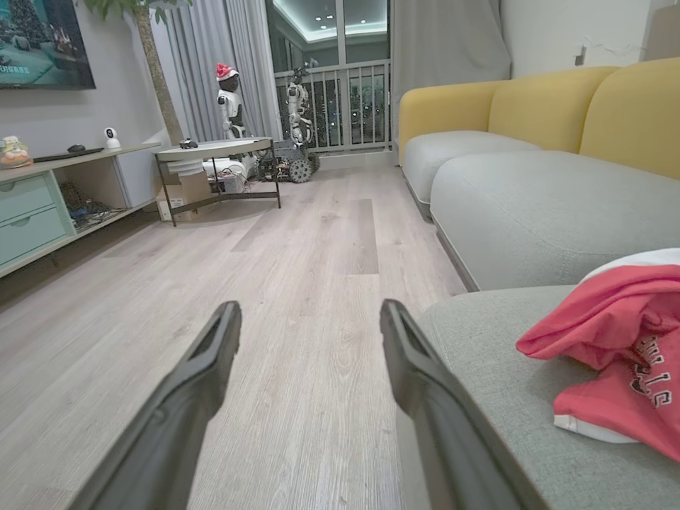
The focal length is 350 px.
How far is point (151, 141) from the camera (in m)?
2.91
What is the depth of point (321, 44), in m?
3.71
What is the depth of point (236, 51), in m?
3.47
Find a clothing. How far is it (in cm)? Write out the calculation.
Location: (656, 321)
Endpoints: (638, 254), (638, 441)
Apparent size = 441 − 254 = 187 px
Real size ≈ 14.4 cm
Depth = focal length × real size / apparent size = 350 × 14.4 / 187 = 27.0 cm
